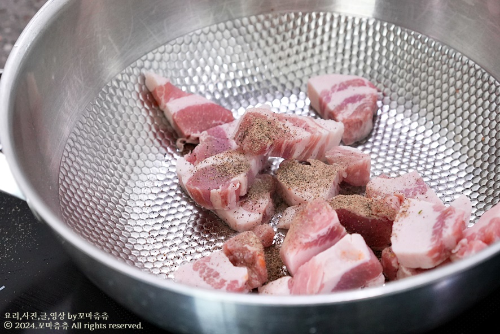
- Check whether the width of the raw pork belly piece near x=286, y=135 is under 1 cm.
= nope
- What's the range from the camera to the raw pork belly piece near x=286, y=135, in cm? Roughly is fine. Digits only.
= 37
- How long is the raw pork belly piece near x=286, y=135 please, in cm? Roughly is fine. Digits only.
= 5
